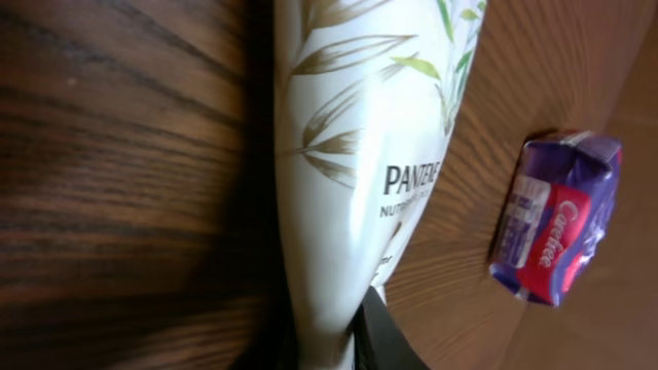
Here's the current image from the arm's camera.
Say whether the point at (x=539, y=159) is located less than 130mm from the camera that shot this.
No.

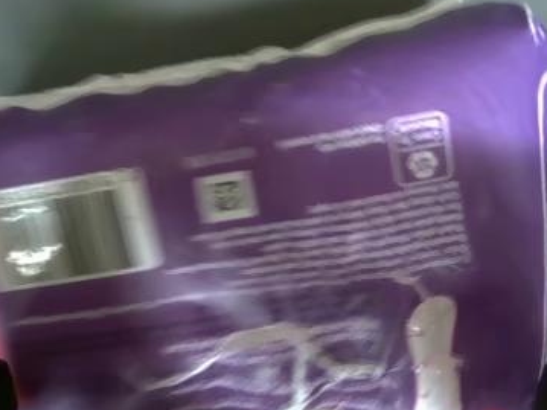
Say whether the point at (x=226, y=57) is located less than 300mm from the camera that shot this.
Yes.

